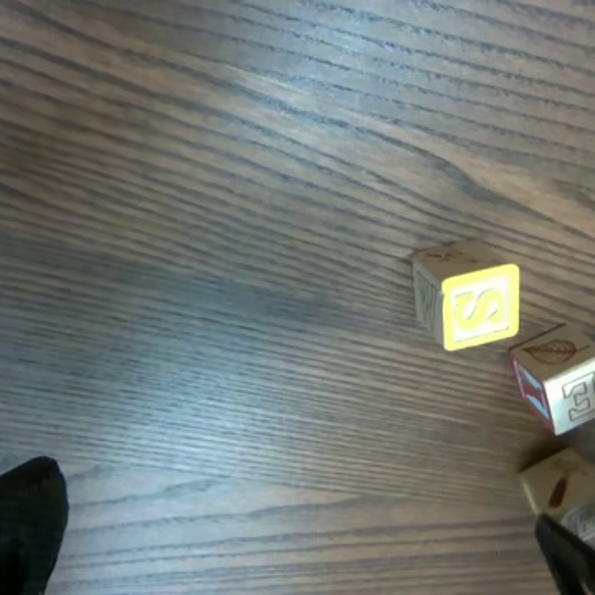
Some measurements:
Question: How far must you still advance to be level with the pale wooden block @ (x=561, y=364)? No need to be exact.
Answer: Around 12 centimeters forward.

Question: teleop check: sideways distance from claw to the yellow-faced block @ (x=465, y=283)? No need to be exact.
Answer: 5 centimeters to the right or so.

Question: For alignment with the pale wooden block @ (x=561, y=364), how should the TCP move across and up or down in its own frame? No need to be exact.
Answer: Shift 9 centimeters to the right and 5 centimeters down.

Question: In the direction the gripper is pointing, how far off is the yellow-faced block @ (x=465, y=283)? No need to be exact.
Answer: 10 centimeters in the pointing direction.

